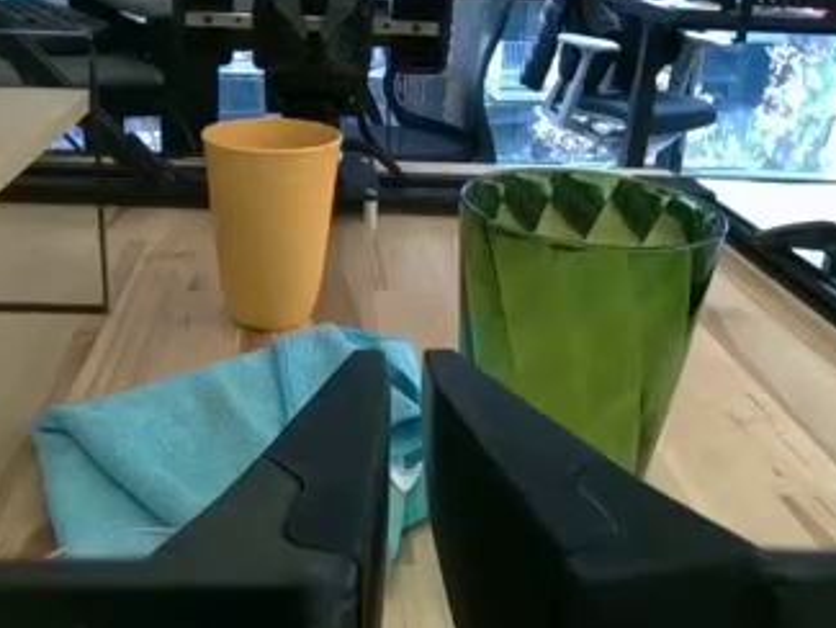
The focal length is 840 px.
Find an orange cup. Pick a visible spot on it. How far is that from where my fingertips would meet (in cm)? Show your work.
Where the fingertips would meet: at (415, 388), depth ~ 10.9 cm
Orange cup: at (271, 153), depth ~ 48.1 cm
Forward = object depth - fingertip depth = 48.1 - 10.9 = 37.2 cm
Right of the fingertips ~ -4.6 cm
Down from the fingertips ~ -7.1 cm
Straight-line distance = sqrt(forward**2 + right**2 + down**2) = sqrt(37.2**2 + (-4.6)**2 + (-7.1)**2) = 38.1 cm
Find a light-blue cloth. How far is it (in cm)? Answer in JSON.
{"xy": [145, 449], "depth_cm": 38.7}
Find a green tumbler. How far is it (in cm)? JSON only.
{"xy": [636, 276], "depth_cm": 27.8}
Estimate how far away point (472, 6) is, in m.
2.894
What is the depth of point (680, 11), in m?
2.366
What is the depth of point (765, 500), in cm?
39.5
